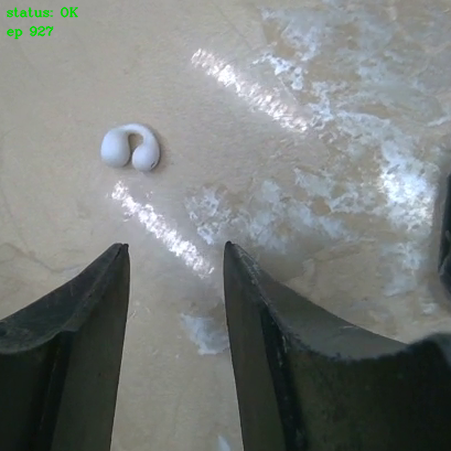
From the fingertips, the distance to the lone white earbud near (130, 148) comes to 7.9 cm.
